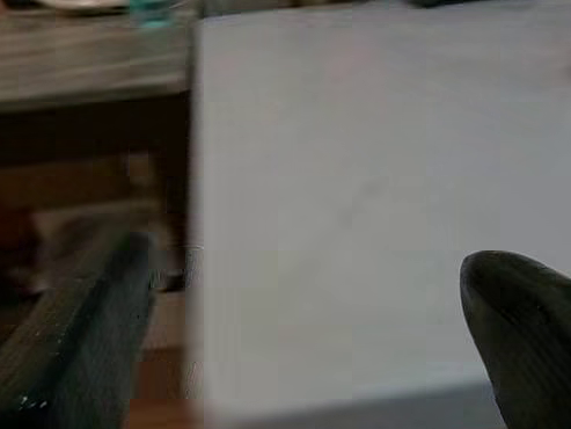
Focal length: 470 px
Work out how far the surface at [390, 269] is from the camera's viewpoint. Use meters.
0.227
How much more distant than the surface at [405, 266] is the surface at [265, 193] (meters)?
0.068
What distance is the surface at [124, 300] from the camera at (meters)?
0.079
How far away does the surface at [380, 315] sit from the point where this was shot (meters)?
0.199
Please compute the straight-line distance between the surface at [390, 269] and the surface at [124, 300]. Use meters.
0.168
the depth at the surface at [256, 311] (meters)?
0.206
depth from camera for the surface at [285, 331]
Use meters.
0.194
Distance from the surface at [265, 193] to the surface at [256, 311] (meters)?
0.106
